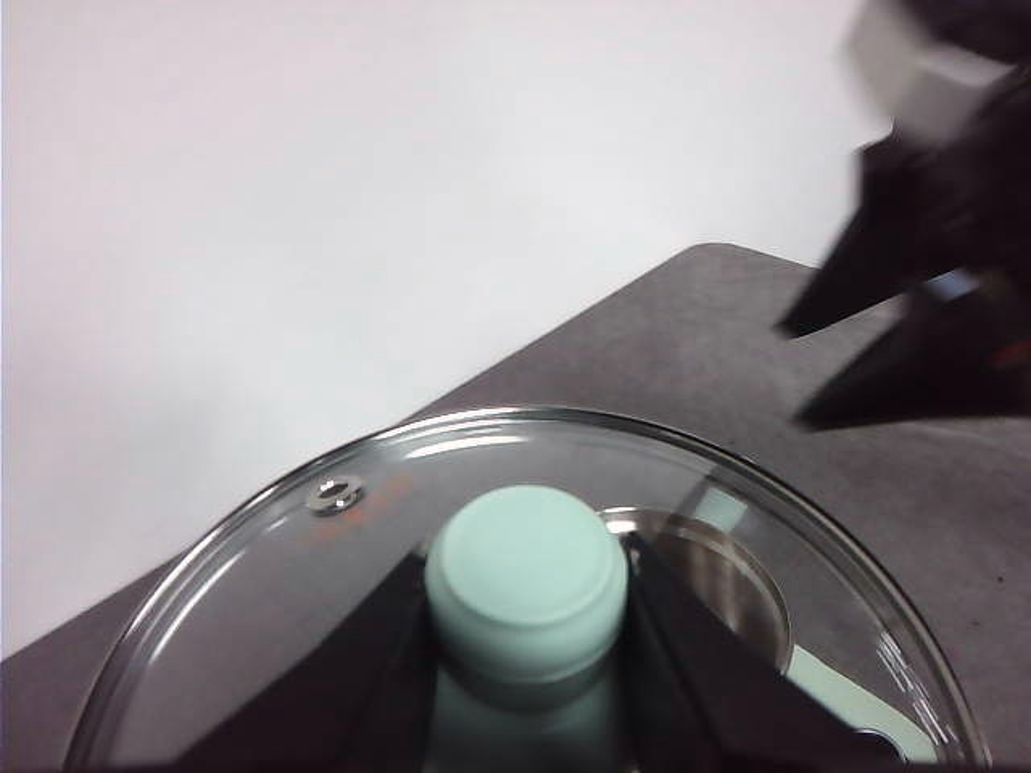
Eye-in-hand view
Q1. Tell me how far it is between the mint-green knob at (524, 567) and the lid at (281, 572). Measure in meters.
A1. Roughly 0.075m.

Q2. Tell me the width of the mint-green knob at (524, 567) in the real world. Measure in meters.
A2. Probably around 0.028m.

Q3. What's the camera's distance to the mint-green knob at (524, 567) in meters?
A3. Close to 0.104m.

